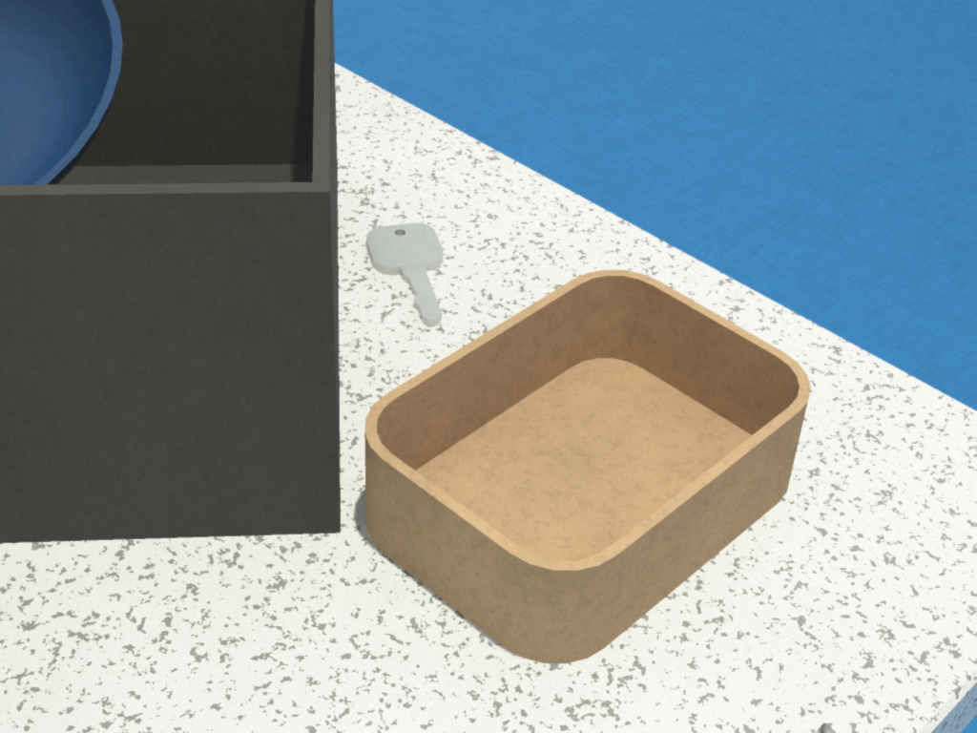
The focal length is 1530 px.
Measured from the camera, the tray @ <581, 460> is 19 inches away.
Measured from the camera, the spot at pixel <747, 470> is 17 inches away.
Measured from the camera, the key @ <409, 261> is 22 inches away.
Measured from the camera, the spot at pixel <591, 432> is 19 inches away.
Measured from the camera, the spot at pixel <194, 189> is 15 inches away.
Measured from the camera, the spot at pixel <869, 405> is 20 inches away.
